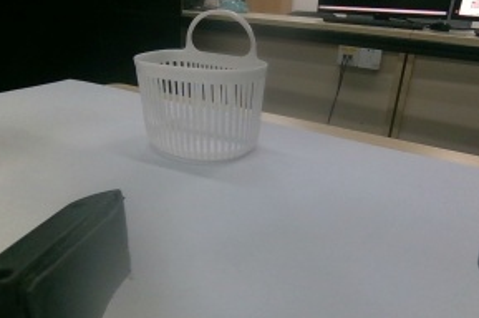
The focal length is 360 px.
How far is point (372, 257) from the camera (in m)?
0.247
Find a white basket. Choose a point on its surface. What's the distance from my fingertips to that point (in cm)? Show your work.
Where the fingertips would meet: at (299, 197), depth ≈ 11.2 cm
White basket: at (203, 88), depth ≈ 33.5 cm
Forward = object depth − fingertip depth = 33.5 − 11.2 = 22.3 cm
Right of the fingertips ≈ -7.2 cm
Down from the fingertips ≈ -8.9 cm
Straight-line distance = √(forward² + right² + down²) = √(22.3² + (-7.2)² + (-8.9)²) = 25.1 cm
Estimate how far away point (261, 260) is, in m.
0.239
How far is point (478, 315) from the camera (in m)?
0.205
